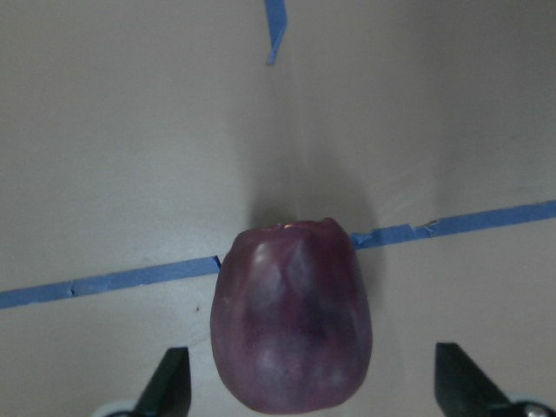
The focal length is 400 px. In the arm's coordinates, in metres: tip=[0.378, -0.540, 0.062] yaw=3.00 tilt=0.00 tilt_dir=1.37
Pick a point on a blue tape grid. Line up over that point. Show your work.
Blue tape grid: at (276, 15)
Where the gripper would land: (307, 342)
Offset right in the picture ≈ -0.011 m
Offset up in the picture ≈ 0.149 m
Picture right, in the arm's axes = (cos(yaw), sin(yaw)) = (cos(3.00), sin(3.00)) = (-0.990, 0.141)
Picture up, in the arm's axes = (-sin(yaw), cos(yaw)) = (-0.141, -0.990)
Move = offset right × picture right + offset up × picture up = -0.011 × (-0.990, 0.141) + 0.149 × (-0.141, -0.990) = (-0.010, -0.149) m
New position = tip + move = (0.378, -0.540) + (-0.010, -0.149) = (0.368, -0.689) m
Distance to move = √((-0.010)² + (-0.149)²) = 0.149 m
Lined up to begin with (within 0.02 m)? 0.149 ≥ 0.02, so no
